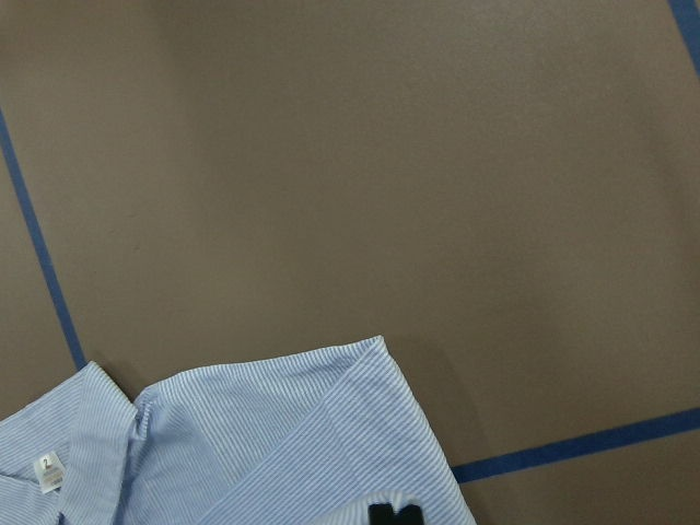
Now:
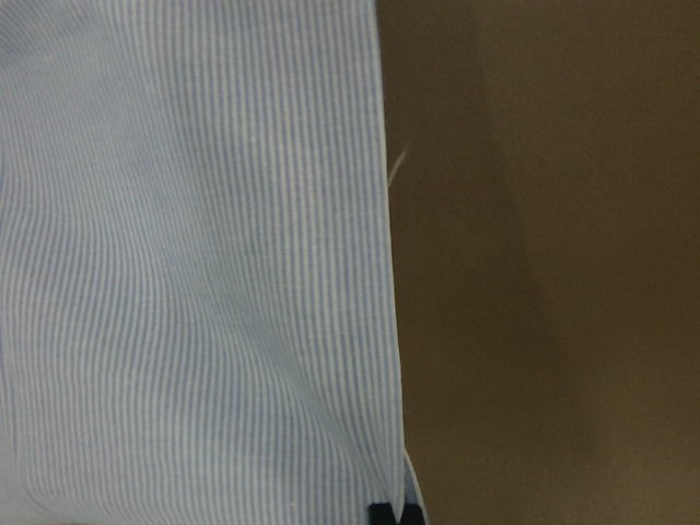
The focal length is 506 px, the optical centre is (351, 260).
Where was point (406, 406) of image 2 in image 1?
out of view
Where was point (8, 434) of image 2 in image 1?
out of view
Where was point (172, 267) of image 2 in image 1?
out of view
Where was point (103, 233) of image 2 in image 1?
out of view
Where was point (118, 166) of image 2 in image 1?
out of view
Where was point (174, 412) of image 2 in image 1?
out of view
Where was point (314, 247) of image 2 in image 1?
out of view
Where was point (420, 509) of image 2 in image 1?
out of view
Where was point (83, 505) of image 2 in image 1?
out of view
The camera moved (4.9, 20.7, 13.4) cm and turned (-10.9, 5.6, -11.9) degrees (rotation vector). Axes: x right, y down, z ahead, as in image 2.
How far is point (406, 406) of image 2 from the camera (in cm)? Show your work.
In image 1: out of view, so can't triangulate
Depth by eye ≈ 18.2 cm
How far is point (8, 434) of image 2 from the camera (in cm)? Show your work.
In image 1: out of view, so can't triangulate
Depth by eye ≈ 18.3 cm
